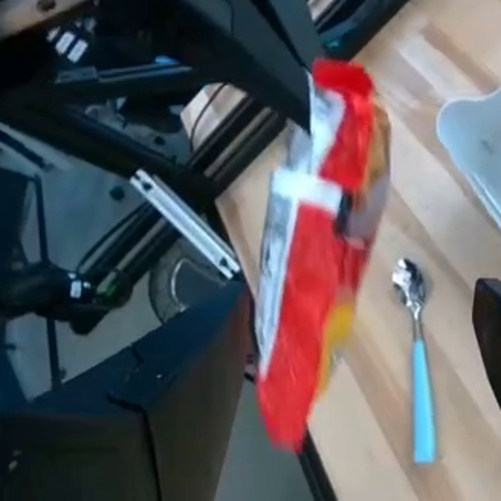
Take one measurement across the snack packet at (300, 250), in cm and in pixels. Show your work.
Actual size ≈ 3.1 cm
Opposite edges: (262, 240), (364, 268)
Size in pixels = √((364 − 262)² + (268 − 240)²) = 106 px
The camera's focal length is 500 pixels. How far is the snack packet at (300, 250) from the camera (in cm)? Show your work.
Distance = focal length × actual size / size in pixels = 500 × 3.1 / 106 = 14.6 cm
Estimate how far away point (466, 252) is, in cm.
39.8
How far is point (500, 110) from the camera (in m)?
0.373
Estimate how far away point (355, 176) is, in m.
0.132
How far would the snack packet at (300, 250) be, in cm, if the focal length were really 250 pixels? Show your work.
Distance = focal length × actual size / size in pixels = 250 × 3.1 / 106 = 7.3 cm
